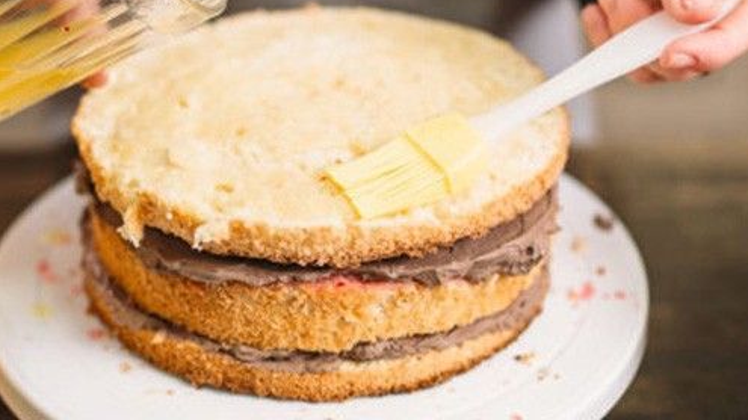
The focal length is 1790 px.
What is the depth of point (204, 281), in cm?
70.2
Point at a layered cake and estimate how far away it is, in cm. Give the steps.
Location: (281, 230)
Opposite edges: (82, 185), (553, 216)
Size in the image = sqrt((553 - 82)^2 + (216 - 185)^2) = 472 px
Physical size: about 19.1 cm
Depth = focal length * physical size / size in the image = 1790 * 19.1 / 472 = 72.4 cm
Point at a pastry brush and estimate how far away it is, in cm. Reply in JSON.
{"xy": [469, 139], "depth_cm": 71.6}
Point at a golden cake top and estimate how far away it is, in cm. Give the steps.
Location: (295, 121)
Opposite edges: (77, 139), (562, 121)
Size in the image = sqrt((562 - 77)^2 + (139 - 121)^2) = 485 px
Physical size: about 20.4 cm
Depth = focal length * physical size / size in the image = 1790 * 20.4 / 485 = 75.3 cm
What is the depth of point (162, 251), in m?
0.708
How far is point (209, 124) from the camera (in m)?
0.752
